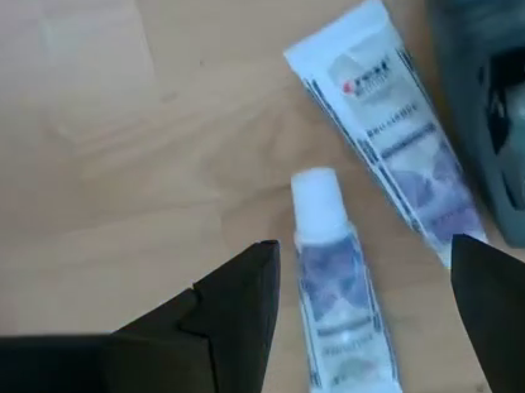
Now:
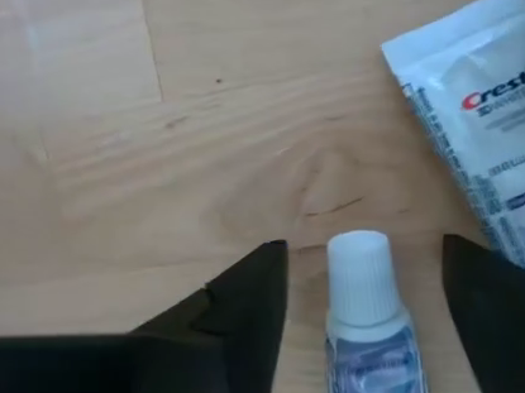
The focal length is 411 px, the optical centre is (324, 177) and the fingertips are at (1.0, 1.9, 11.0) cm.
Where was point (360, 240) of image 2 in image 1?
[315, 175]
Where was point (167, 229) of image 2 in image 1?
[170, 181]
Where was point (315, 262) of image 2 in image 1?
[285, 197]
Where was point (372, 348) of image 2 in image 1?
[327, 249]
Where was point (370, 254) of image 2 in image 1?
[321, 182]
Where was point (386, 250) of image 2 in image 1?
[334, 180]
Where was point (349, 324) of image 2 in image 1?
[310, 233]
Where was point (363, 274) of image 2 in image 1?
[319, 198]
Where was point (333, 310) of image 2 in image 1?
[298, 226]
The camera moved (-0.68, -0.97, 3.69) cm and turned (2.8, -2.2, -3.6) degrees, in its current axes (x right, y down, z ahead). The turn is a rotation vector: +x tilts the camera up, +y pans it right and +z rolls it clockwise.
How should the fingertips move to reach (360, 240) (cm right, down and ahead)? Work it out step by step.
In image 1: (315, 175)
Lens distortion: small
Without the rotation = (315, 175) rotated by (-2.8, 2.2, 3.6) degrees = (330, 195)
Parallax in y = 195 - 240 = -45 px
Pixels from centre = 195 - 177 = 18 px
Depth = (focal length * move down - pixels from centre * move ahead) / parallax = (411 * (-0.97) - 18 * 3.69) / (-45) = (-398.67 - 66.42) / (-45) = -465.09 / (-45) = 10.3 cm
Right of the camera = (x - centre x) * depth / focal length = (360 - 324) * 10.3 / 411 = 0.9 cm
Down from the camera = (y - centre y) * depth / focal length = (240 - 177) * 10.3 / 411 = 1.6 cm
From the fingertips = (right, down, depth) - fingertips = (0.9, 1.6, 10.3) - (1.0, 1.9, 11.0) = (-0.1, -0.3, -0.7) cm
Between the fingers? yes
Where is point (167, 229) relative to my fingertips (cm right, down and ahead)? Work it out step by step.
In image 1: (170, 181)
Lens distortion: small
Without the rotation = (170, 181) rotated by (-2.8, 2.2, 3.6) degrees = (187, 192)
Parallax in y = 192 - 229 = -37 px
Pixels from centre = 192 - 177 = 15 px
Depth = (focal length * move down - pixels from centre * move ahead) / parallax = (411 * (-0.97) - 15 * 3.69) / (-37) = (-398.67 - 55.35) / (-37) = -454.02 / (-37) = 12.3 cm
Right of the camera = (x - centre x) * depth / focal length = (167 - 324) * 12.3 / 411 = -4.7 cm
Down from the camera = (y - centre y) * depth / focal length = (229 - 177) * 12.3 / 411 = 1.6 cm
From the fingertips = (right, down, depth) - fingertips = (-4.7, 1.6, 12.3) - (1.0, 1.9, 11.0) = (-5.7, -0.3, 1.3) cm
Between the fingers? no
